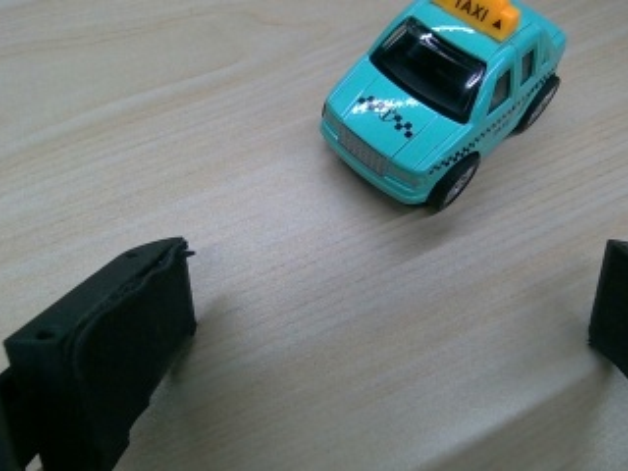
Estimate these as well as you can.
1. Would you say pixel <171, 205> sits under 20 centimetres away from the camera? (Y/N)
Y
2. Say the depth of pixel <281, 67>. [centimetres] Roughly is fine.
14 centimetres
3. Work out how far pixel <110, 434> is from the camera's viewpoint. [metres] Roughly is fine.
0.06 metres
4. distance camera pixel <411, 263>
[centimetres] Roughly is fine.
11 centimetres
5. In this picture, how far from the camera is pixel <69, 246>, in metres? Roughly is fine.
0.12 metres
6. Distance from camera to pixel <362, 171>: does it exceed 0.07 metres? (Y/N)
Y
